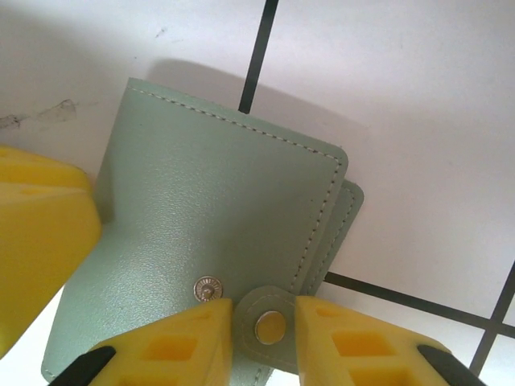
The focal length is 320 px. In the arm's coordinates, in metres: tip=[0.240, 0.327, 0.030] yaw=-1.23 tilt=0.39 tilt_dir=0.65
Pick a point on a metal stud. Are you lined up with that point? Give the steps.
Metal stud: pixel (208, 288)
Going straight down, the gripper lands at: (264, 313)
Gap right in the image: about -0.017 m
Gap up in the image: about 0.007 m
Image right, in the arm's axes = (cos(yaw), sin(yaw)) = (cos(-1.23), sin(-1.23)) = (0.334, -0.942)
Image up, in the arm's axes = (-sin(yaw), cos(yaw)) = (0.942, 0.334)
Move = gap right * image right + gap up * image up = -0.017 * (0.334, -0.942) + 0.007 * (0.942, 0.334) = (0.001, 0.018) m
Target = tip + move = (0.240, 0.327) + (0.001, 0.018) = (0.241, 0.345) m
Distance to move = sqrt(0.001^2 + 0.018^2) = 0.018 m
Lined up (within 0.02 m)? 0.018 < 0.02, so yes
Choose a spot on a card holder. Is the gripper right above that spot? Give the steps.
Card holder: pixel (209, 217)
Going straight down, the gripper lands at: (264, 313)
Gap right in the image: about -0.015 m
Gap up in the image: about 0.029 m
Image right, in the arm's axes = (cos(yaw), sin(yaw)) = (cos(-1.23), sin(-1.23)) = (0.334, -0.942)
Image up, in the arm's axes = (-sin(yaw), cos(yaw)) = (0.942, 0.334)
Move = gap right * image right + gap up * image up = -0.015 * (0.334, -0.942) + 0.029 * (0.942, 0.334) = (0.022, 0.024) m
Target = tip + move = (0.240, 0.327) + (0.022, 0.024) = (0.262, 0.351) m
Distance to move = sqrt(0.022^2 + 0.024^2) = 0.033 m
Lined up (within 0.02 m)? 0.033 >= 0.02, so no
